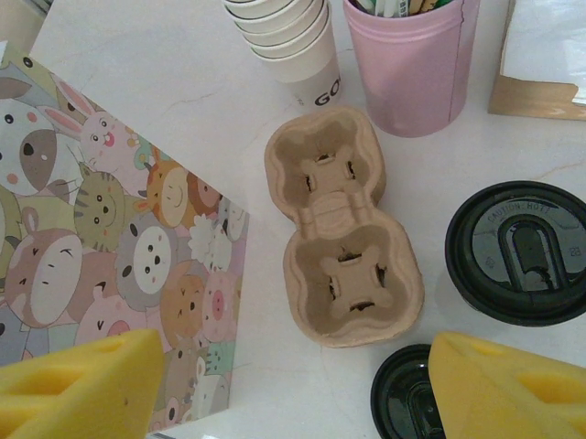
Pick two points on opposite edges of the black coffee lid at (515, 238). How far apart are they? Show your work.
True size: about 8.6 cm
Edges: (515, 181), (515, 324)
Size in pixels = 324 - 181 = 143 px
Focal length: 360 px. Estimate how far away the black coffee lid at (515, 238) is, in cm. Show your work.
Depth = focal length * true size / size in pixels = 360 * 8.6 / 143 = 21.7 cm
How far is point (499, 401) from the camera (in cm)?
6.4
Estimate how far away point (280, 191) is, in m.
0.33
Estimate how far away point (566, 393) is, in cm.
6.7
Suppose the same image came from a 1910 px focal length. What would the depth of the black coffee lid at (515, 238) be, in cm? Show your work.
Depth = focal length * true size / size in pixels = 1910 * 8.6 / 143 = 114.9 cm
